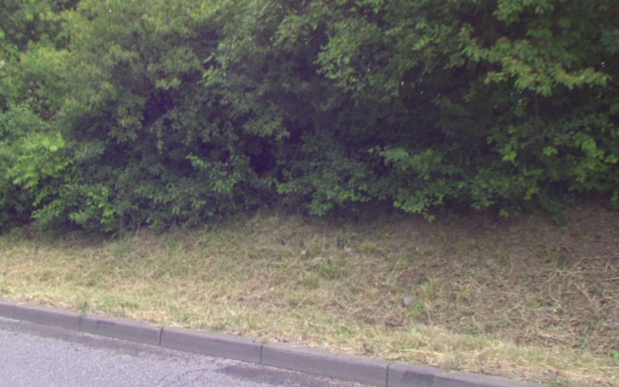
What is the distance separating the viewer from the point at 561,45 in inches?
253

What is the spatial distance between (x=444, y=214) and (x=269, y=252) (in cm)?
186

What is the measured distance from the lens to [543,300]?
6.72 m

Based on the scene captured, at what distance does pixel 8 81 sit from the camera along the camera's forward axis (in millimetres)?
11971

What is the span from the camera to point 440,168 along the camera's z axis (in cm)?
775

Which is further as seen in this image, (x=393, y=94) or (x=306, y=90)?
(x=306, y=90)

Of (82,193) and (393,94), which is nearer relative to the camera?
(393,94)

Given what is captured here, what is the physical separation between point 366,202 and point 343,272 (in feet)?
3.57

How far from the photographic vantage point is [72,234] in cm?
1008

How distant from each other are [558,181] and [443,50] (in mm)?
1879

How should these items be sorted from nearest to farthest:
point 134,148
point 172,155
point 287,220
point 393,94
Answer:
point 393,94, point 287,220, point 172,155, point 134,148

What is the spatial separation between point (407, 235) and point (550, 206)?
132 cm

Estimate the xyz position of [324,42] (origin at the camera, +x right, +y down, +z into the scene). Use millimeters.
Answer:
(136, -1584, 8199)

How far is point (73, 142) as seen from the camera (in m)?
10.5

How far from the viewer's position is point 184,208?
30.0ft

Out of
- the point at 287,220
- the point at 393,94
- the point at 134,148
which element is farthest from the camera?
the point at 134,148

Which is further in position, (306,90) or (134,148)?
(134,148)

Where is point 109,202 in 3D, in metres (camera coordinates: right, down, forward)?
(-2.64, 0.13, 9.60)

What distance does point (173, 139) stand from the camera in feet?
31.1

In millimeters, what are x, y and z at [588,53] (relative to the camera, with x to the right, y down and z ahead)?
(2250, -1141, 6803)

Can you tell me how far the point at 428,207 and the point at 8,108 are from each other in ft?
25.7

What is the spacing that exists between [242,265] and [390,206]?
1.72m

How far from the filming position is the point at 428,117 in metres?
8.04
